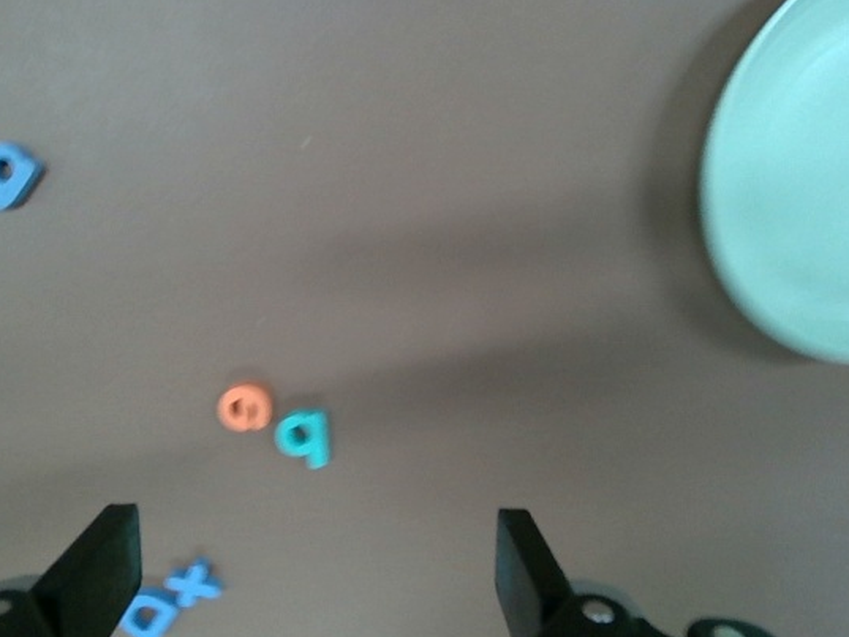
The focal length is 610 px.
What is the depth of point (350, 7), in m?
0.281
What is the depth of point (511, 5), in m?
0.282
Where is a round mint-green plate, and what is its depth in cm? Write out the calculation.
Pixel: (783, 169)
Edge pixels: (783, 5), (783, 343)
Span in pixels = 343 − 5 = 338 px
True span ≈ 15.6 cm
Distance = focal length × true span / span in pixels = 610 × 15.6 / 338 = 28.2 cm
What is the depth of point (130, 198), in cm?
30.2
